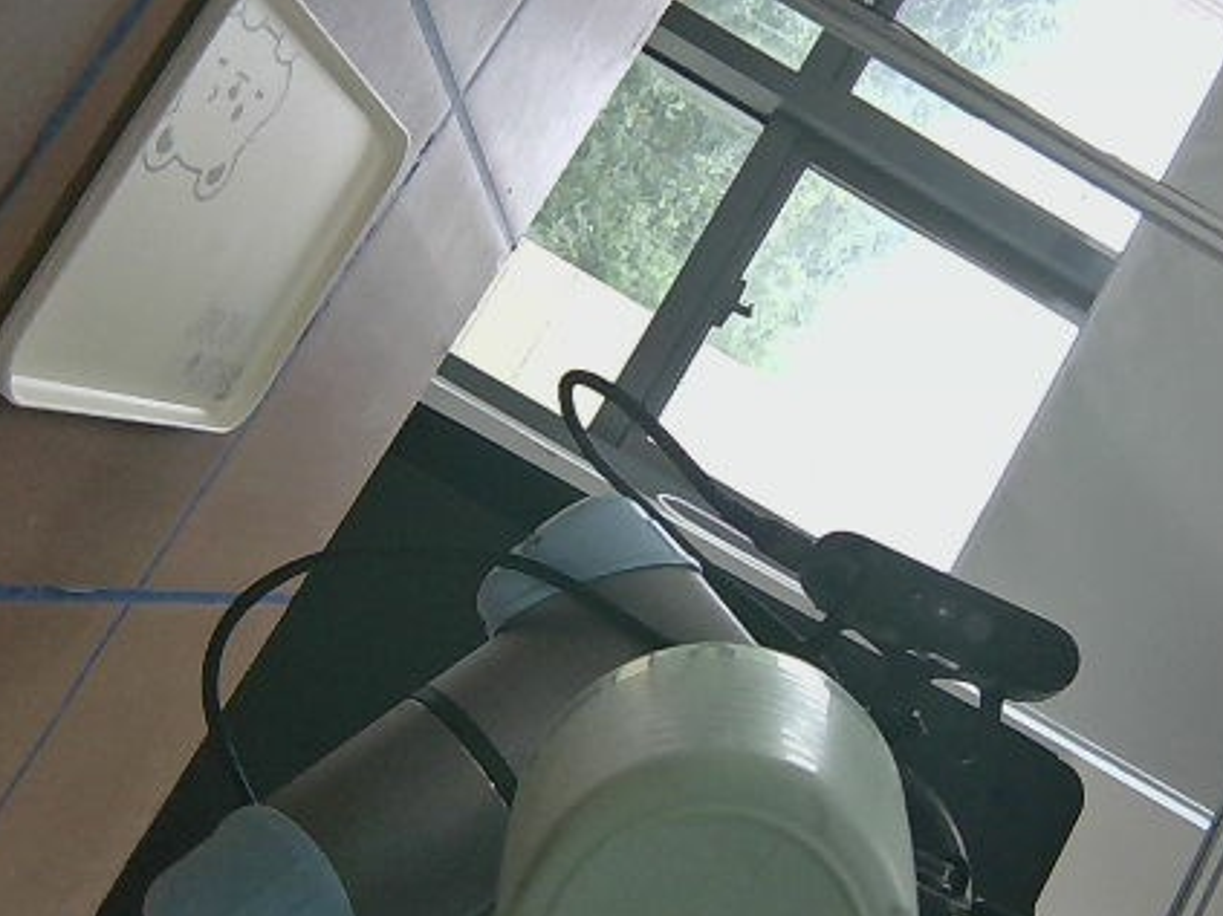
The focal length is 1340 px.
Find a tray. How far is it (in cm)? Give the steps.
Position in the image: (180, 284)
Endpoints: (99, 414), (331, 42)
Size in pixels = √((331 - 99)² + (414 - 42)²) = 438 px
Physical size ≈ 22.5 cm
Depth = focal length × physical size / size in pixels = 1340 × 22.5 / 438 = 68.8 cm
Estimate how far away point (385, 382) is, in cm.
118.3
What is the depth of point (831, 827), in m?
0.300
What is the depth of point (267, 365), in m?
0.865
